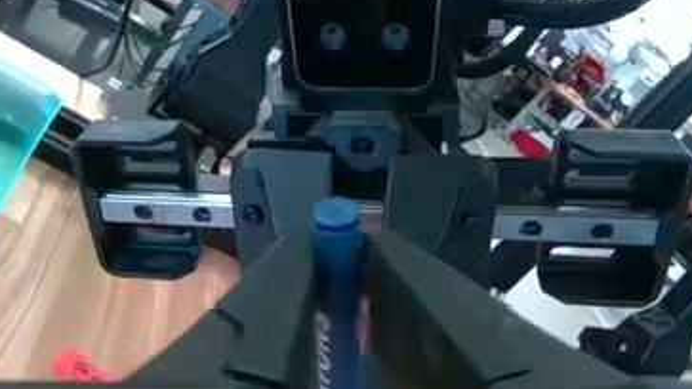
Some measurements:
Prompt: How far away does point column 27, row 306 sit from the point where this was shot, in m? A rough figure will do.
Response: It's about 0.42 metres away.

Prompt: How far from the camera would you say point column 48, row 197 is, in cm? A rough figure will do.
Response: Point column 48, row 197 sits about 51 centimetres away.

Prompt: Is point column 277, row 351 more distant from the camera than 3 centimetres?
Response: yes

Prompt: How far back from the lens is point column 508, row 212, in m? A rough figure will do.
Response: Estimated at 0.20 metres.

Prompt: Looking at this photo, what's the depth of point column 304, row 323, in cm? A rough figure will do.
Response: Roughly 8 centimetres from the viewpoint.

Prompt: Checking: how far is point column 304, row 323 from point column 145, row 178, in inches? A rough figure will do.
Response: Around 6 inches, point to point.

